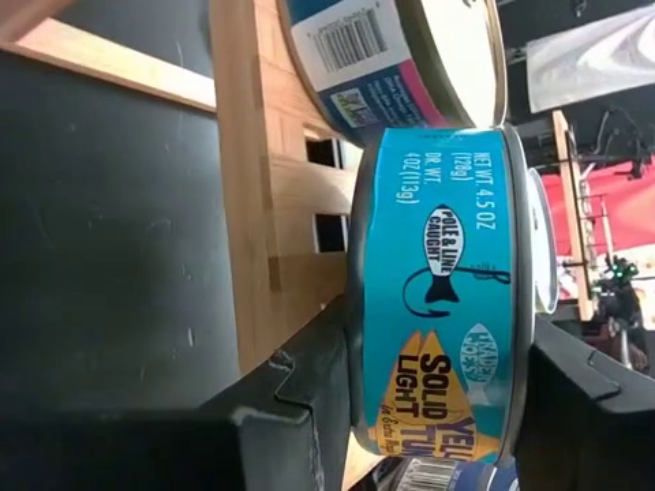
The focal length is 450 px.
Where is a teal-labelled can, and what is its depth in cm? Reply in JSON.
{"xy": [453, 281], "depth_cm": 8.1}
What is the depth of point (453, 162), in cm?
8.9
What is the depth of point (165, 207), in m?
0.278
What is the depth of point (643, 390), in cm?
6.2
